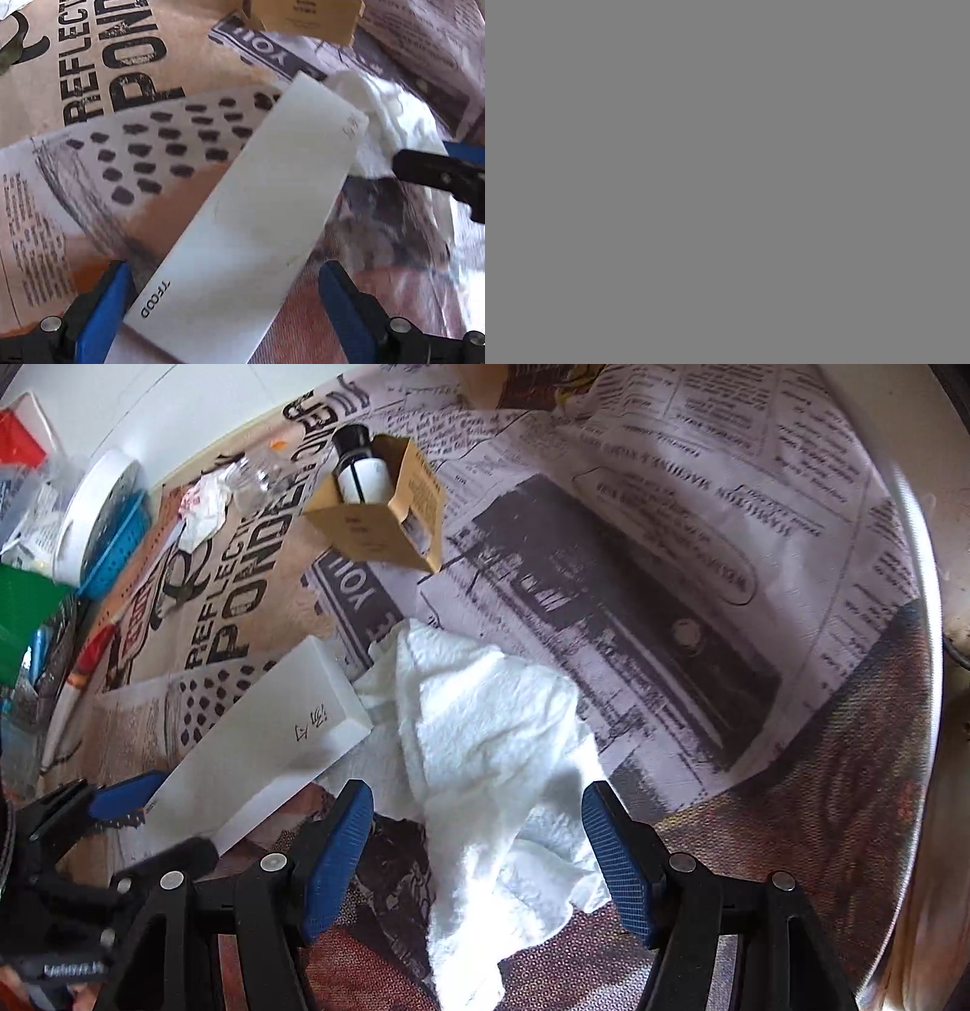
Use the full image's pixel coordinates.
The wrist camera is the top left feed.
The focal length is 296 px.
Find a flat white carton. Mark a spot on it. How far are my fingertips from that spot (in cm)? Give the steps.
Where the fingertips would meet: pixel (224, 265), depth ~ 13.1 cm
Flat white carton: pixel (253, 225), depth ~ 11.2 cm
Ahead = object depth - fingertip depth = 11.2 - 13.1 = -1.9 cm
Right of the fingertips ~ 1.1 cm
Down from the fingertips ~ -2.1 cm
Straight-line distance = sqrt(ahead**2 + right**2 + down**2) = sqrt((-1.9)**2 + 1.1**2 + (-2.1)**2) = 3.0 cm
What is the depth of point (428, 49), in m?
0.199
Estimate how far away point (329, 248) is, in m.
0.136
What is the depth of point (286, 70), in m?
0.174
